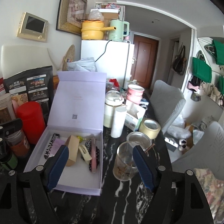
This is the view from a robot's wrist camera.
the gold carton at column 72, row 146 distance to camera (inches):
12.0
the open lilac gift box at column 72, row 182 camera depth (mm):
243
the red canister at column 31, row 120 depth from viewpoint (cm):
27.8
